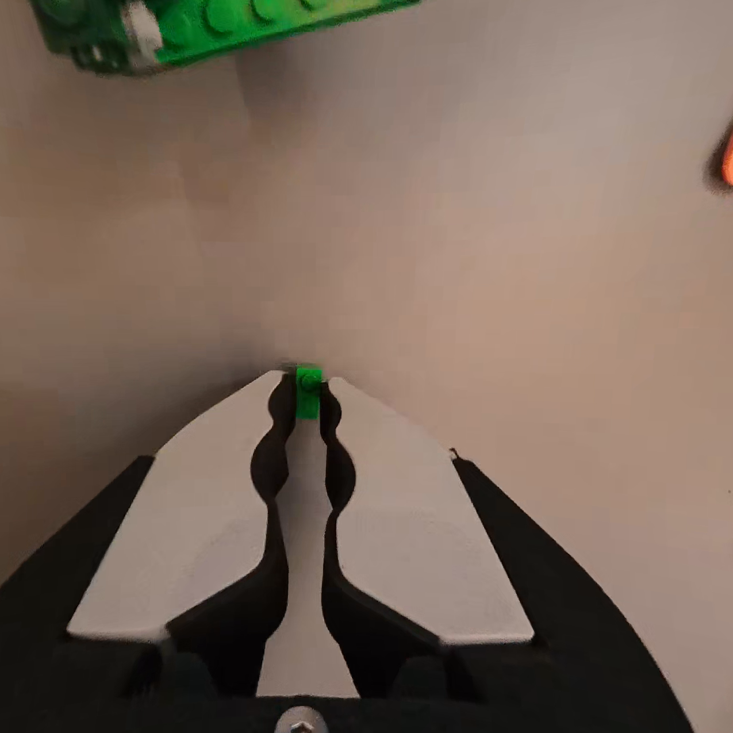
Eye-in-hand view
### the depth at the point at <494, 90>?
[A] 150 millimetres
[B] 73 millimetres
A

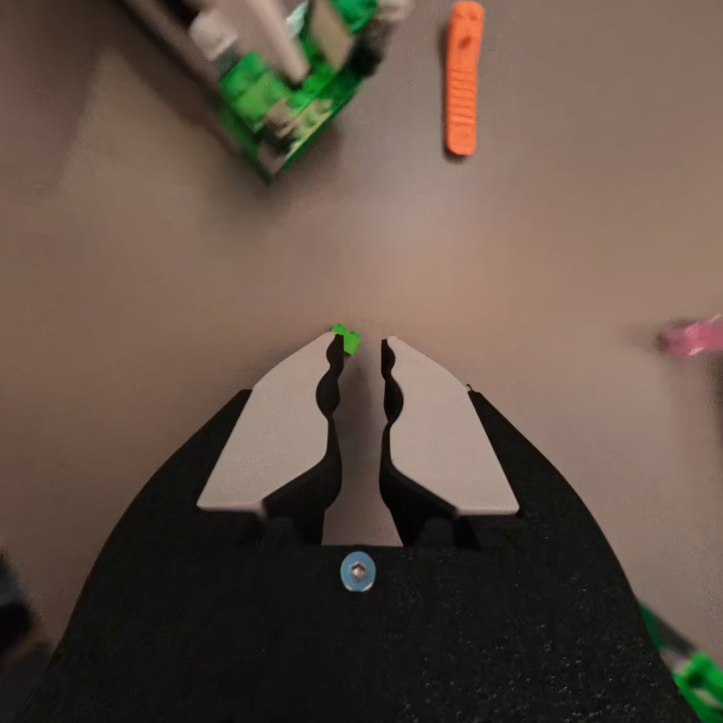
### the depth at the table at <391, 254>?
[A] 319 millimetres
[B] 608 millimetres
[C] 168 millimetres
C

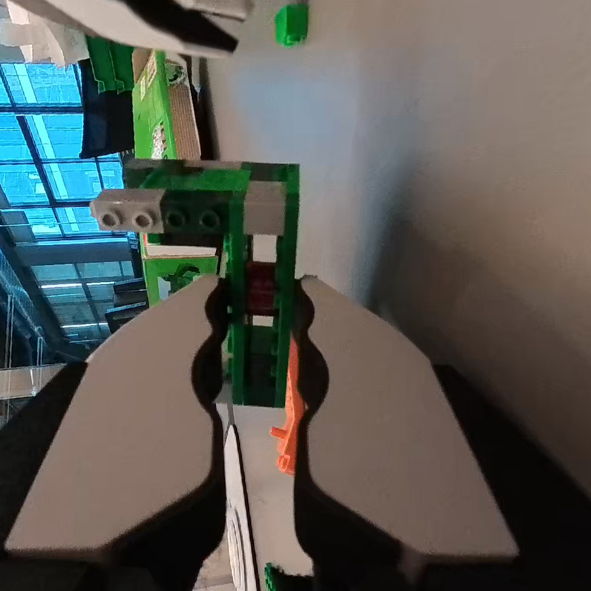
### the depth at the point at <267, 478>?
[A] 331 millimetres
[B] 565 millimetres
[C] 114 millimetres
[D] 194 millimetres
A

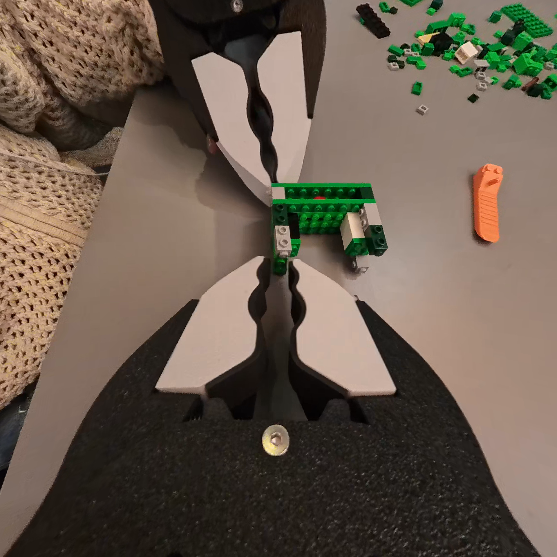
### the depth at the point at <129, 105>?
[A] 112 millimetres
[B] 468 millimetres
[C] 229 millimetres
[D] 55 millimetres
C

